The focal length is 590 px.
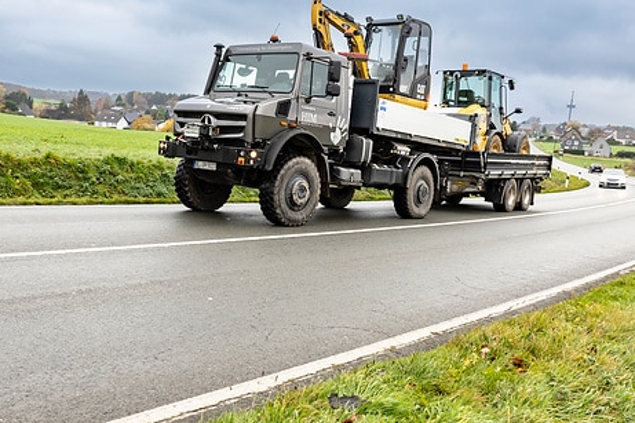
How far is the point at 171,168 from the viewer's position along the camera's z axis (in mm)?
14688

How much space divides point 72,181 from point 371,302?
9281 millimetres

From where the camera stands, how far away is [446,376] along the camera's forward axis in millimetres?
3648

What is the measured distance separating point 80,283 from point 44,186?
8.03 metres

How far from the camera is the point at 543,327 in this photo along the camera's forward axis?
4.90m

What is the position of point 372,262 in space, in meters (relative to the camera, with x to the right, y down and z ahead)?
(0.69, 0.64, 7.52)

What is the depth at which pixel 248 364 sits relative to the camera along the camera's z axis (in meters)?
3.77

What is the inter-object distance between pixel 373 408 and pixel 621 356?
2.32 metres

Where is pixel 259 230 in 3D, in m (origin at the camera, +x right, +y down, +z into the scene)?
(-0.90, 0.30, 9.20)

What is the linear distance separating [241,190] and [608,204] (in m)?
18.2

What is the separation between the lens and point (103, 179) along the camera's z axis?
43.4 feet

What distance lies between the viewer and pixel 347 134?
1157cm

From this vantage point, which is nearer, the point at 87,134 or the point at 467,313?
the point at 467,313

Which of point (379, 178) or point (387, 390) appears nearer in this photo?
point (387, 390)

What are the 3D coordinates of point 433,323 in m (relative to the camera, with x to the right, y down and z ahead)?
(0.99, 0.96, 5.14)

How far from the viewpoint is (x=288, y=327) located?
4.60m

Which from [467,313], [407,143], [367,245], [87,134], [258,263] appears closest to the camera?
[467,313]

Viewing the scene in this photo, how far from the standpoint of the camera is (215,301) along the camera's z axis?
5.06m

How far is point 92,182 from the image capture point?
13.0 meters

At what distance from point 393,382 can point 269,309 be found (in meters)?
1.75

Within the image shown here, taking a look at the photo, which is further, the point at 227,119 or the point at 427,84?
the point at 427,84

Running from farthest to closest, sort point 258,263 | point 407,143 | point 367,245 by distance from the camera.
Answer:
1. point 407,143
2. point 367,245
3. point 258,263

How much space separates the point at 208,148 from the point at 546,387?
23.2ft
